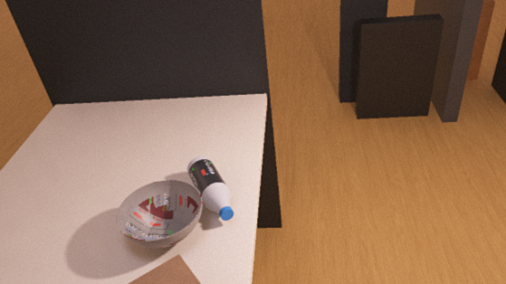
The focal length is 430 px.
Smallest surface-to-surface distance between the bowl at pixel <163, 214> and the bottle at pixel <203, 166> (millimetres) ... 18 mm
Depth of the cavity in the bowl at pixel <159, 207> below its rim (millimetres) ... 71 mm
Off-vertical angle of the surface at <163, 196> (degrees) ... 33°
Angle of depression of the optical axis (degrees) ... 36°
